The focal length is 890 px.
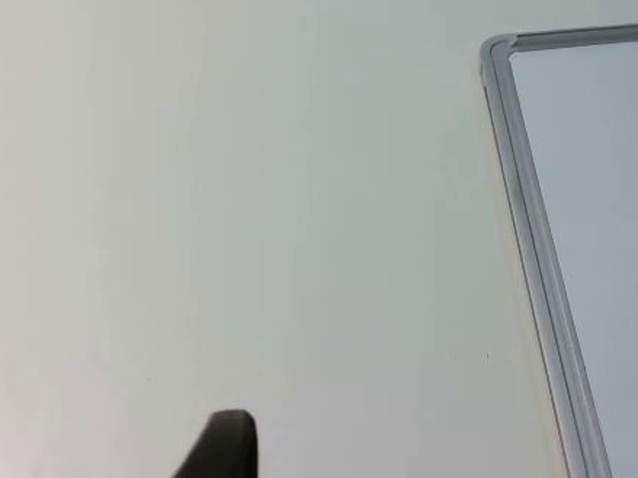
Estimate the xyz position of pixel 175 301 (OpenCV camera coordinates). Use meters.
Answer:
(-0.078, 0.034, 0.482)

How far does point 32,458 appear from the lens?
0.430m

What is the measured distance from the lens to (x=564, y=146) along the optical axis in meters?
0.524

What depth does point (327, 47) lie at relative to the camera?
2.006 feet

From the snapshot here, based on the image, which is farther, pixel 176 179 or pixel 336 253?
pixel 176 179

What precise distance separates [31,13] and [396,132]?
0.308 meters

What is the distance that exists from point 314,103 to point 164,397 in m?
0.224

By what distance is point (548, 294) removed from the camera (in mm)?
459

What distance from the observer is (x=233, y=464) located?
0.096 meters

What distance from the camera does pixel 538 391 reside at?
42.9 centimetres

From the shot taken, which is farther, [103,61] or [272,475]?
[103,61]

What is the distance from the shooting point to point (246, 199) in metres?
0.525

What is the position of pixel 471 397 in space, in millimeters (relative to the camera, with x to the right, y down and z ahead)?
(73, 76, 431)

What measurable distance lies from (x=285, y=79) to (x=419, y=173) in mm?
126

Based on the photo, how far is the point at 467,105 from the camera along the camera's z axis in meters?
0.561

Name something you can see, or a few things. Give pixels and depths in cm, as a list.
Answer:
- bare white desk [195, 170]: 54.5 cm

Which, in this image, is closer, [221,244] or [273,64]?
[221,244]

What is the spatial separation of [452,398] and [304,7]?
33.2cm
